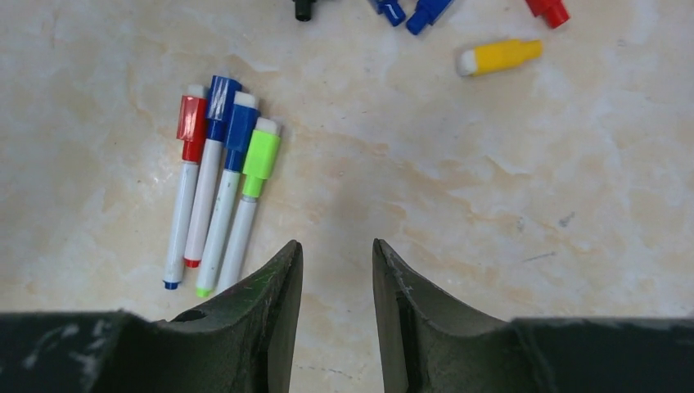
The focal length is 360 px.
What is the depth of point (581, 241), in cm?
19.4
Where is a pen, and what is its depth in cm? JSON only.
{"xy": [244, 115], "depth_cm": 18.2}
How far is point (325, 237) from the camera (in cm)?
19.8
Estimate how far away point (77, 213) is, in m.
0.201
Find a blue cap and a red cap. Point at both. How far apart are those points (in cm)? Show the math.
Blue cap: pixel (225, 86), depth ≈ 18.2 cm
Red cap: pixel (194, 104), depth ≈ 18.2 cm
Difference in the image plane ≈ 1.9 cm
Depth difference = 18.2 - 18.2 = 0.0 cm
Straight-line distance = √(difference in the image plane² + depth difference²) = √(1.9² + 0.0²) = 1.9 cm
